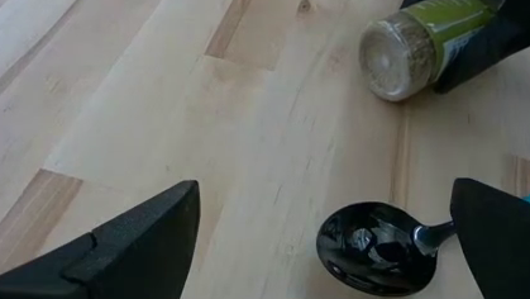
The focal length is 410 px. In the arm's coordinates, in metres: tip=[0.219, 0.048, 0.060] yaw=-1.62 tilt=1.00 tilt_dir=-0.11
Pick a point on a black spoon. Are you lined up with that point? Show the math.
Black spoon: pixel (378, 250)
Spot straight below the gripper: (297, 281)
Error right in the picture ≈ 0.029 m
Error up in the picture ≈ 0.005 m
Picture right, in the arm's axes = (cos(yaw), sin(yaw)) = (cos(-1.62), sin(-1.62)) = (-0.049, -0.999)
Picture up, in the arm's axes = (-sin(yaw), cos(yaw)) = (0.999, -0.049)
Move = error right × picture right + error up × picture up = 0.029 × (-0.049, -0.999) + 0.005 × (0.999, -0.049) = (0.004, -0.029) m
Target = tip + move = (0.219, 0.048) + (0.004, -0.029) = (0.223, 0.019) m
Length of the move = √(0.004² + (-0.029)²) = 0.029 m
Lined up (within 0.02 m)? 0.029 ≥ 0.02, so no
